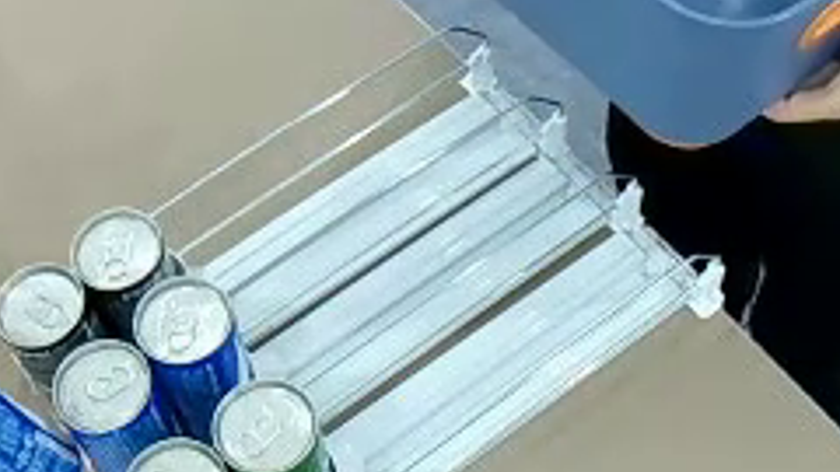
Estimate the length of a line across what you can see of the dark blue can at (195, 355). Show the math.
True size ~ 4.8 cm
Edges: (153, 372), (241, 337)
Size in pixels = sqrt((241 - 153)**2 + (372 - 337)**2) = 95 px
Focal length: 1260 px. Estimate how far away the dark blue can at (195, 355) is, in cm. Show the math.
Distance from the camera = focal length * true size / size in pixels = 1260 * 4.8 / 95 = 63.7 cm
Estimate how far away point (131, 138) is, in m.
0.858
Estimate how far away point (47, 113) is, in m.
0.871
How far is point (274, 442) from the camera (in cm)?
60.5
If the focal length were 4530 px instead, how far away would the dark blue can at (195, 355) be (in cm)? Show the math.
Distance from the camera = focal length * true size / size in pixels = 4530 * 4.8 / 95 = 228.9 cm
